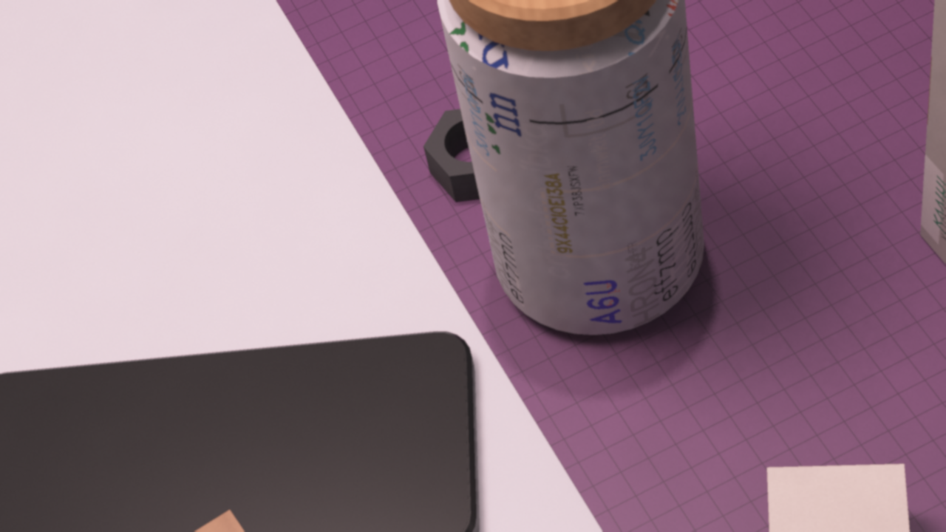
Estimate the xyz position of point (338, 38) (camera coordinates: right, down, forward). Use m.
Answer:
(-0.044, -0.074, 0.701)

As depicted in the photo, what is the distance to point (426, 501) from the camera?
58.9cm

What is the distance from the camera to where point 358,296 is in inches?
25.26

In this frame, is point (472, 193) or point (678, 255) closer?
point (678, 255)

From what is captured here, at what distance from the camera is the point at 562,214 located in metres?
0.568

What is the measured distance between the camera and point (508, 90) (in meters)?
0.531

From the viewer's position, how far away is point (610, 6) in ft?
1.671

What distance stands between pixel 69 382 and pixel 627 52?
8.13 inches

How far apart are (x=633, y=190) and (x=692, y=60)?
124 mm

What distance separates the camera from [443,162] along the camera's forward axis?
648mm

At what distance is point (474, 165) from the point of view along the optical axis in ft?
1.913

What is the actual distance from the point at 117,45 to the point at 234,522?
0.748ft

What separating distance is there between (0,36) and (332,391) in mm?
198

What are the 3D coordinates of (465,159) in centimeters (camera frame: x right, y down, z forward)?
(-0.2, -3.3, 66.5)

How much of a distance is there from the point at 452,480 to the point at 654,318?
3.00 inches

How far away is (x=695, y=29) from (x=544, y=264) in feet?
0.424

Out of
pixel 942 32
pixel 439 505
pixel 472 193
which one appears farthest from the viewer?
pixel 472 193

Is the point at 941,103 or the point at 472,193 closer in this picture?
the point at 941,103

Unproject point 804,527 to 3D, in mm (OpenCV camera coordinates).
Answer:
(85, 67, 549)

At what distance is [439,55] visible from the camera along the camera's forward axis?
0.691 meters

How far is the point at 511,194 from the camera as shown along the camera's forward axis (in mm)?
571

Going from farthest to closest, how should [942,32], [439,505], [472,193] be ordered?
[472,193]
[439,505]
[942,32]
